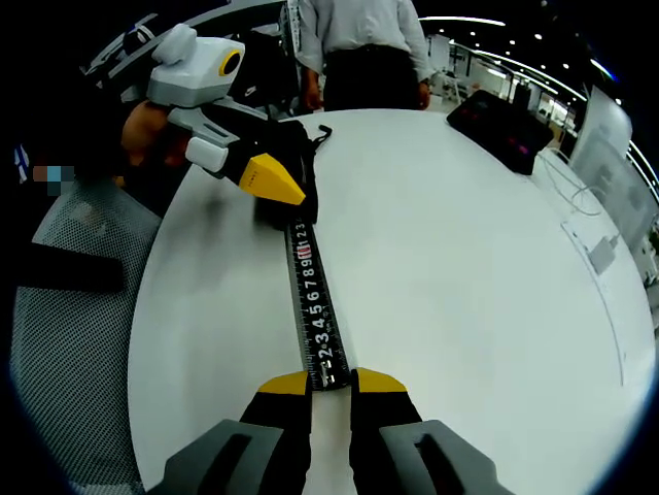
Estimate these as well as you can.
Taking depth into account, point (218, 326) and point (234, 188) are 20 centimetres apart.
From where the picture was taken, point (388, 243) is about 19 centimetres away.
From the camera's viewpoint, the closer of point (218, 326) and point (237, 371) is point (237, 371).
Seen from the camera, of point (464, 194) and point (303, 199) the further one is point (464, 194).
